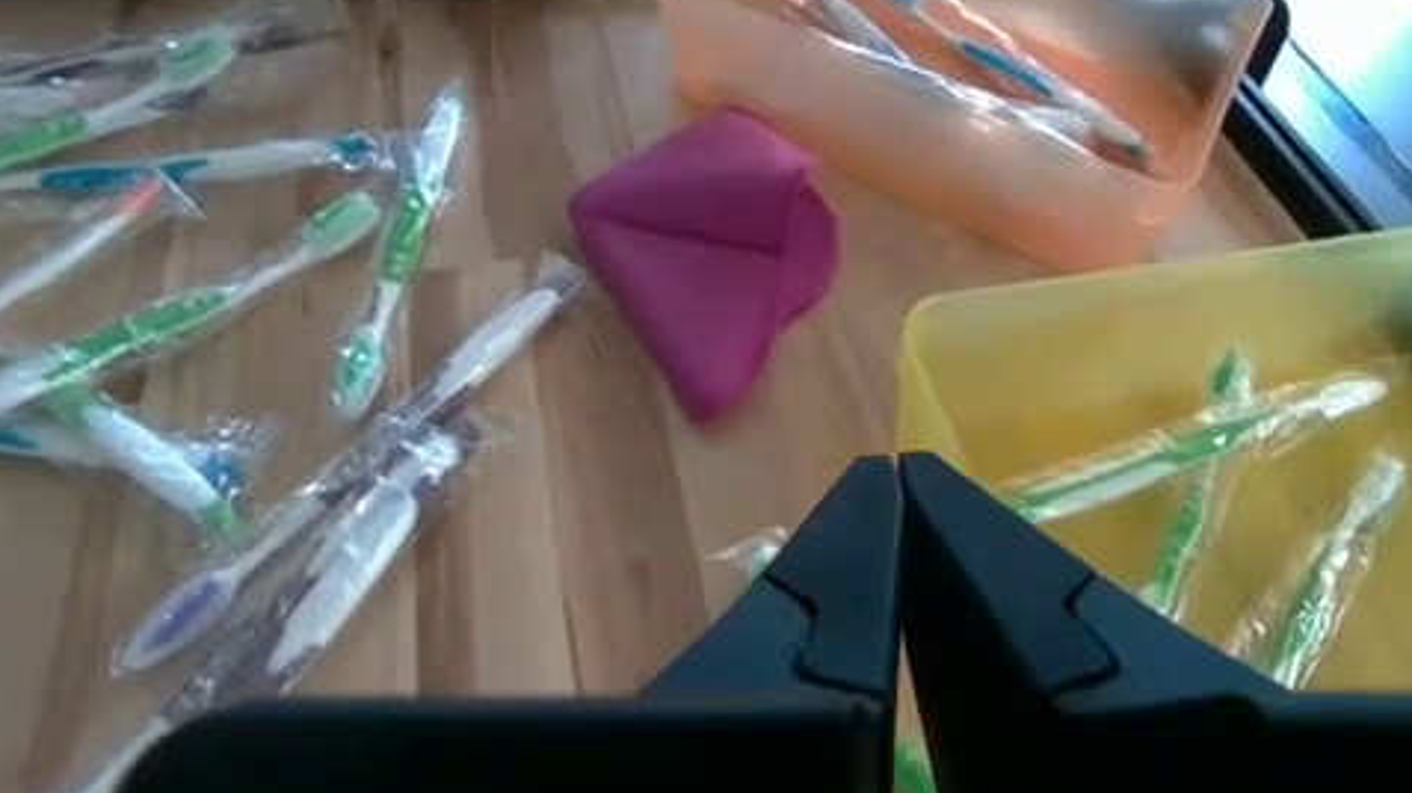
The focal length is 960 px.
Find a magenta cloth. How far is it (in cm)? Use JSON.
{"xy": [703, 220], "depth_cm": 39.1}
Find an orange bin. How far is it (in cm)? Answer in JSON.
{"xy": [1138, 25], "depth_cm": 52.3}
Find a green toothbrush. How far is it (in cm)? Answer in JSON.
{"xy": [1229, 383], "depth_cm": 37.0}
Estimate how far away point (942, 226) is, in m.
0.433
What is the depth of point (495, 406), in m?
0.342
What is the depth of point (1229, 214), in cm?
46.4
